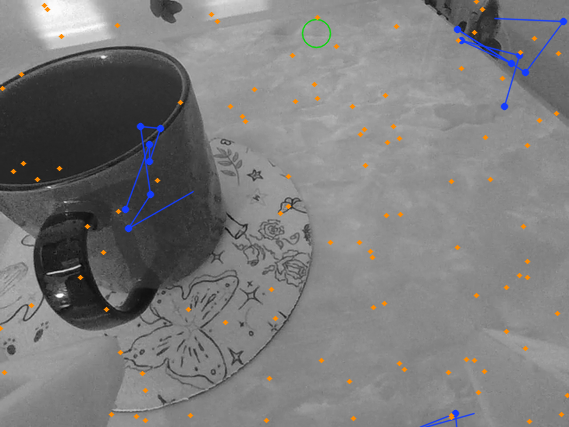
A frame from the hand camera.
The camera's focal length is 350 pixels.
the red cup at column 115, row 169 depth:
110 millimetres
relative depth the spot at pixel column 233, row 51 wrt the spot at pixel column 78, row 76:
169 millimetres
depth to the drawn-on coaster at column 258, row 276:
178 millimetres
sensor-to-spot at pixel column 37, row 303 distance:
177 millimetres
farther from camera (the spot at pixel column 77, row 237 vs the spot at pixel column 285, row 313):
the spot at pixel column 285, row 313
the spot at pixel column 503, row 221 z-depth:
187 millimetres
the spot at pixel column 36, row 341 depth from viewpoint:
165 millimetres
